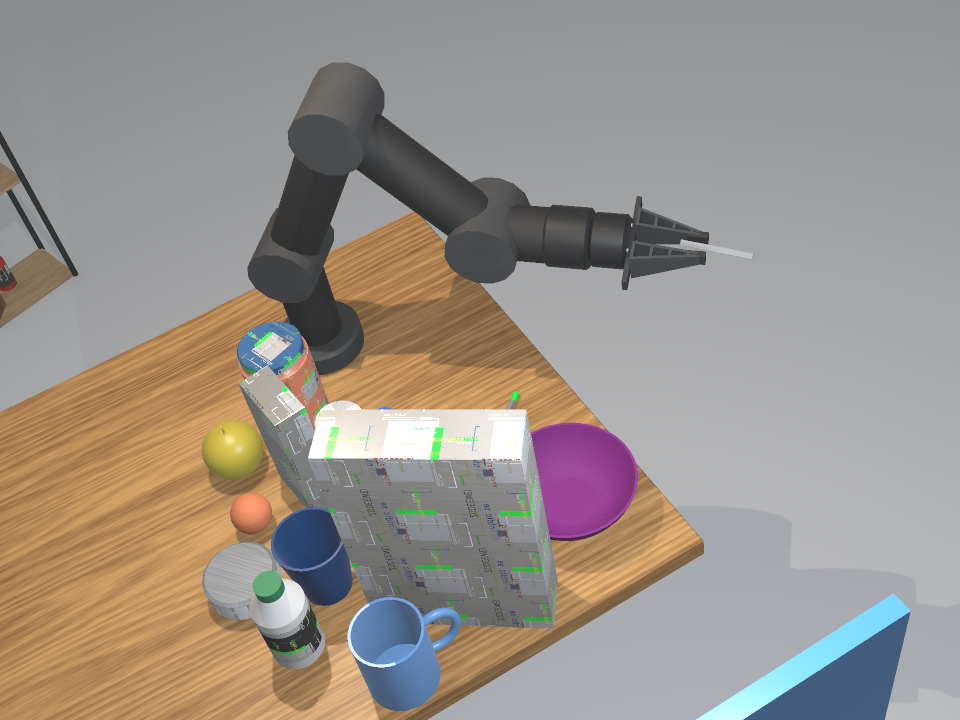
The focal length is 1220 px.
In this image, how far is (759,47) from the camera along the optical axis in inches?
132.37

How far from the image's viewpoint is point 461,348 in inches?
61.78

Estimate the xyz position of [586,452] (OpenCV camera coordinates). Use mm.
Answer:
(123, 107, 1407)

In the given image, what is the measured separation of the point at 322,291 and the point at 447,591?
44.3cm

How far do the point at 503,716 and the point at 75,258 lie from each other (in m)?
1.748

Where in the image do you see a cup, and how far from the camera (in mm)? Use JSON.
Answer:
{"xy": [311, 548], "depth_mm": 1356}

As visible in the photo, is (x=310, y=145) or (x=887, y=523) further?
(x=887, y=523)

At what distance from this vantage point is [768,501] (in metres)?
2.392

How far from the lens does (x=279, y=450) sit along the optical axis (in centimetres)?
135.9

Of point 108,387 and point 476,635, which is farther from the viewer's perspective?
point 108,387

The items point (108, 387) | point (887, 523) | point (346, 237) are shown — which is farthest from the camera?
point (346, 237)

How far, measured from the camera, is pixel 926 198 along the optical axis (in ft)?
9.454

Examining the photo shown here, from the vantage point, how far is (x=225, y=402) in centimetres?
156.6

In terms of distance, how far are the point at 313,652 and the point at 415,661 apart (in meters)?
0.150

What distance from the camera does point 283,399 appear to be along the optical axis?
1315mm

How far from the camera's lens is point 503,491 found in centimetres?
110.2

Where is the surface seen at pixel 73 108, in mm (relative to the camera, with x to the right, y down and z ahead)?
(-1220, -755, 3649)

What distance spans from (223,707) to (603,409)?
1.450m
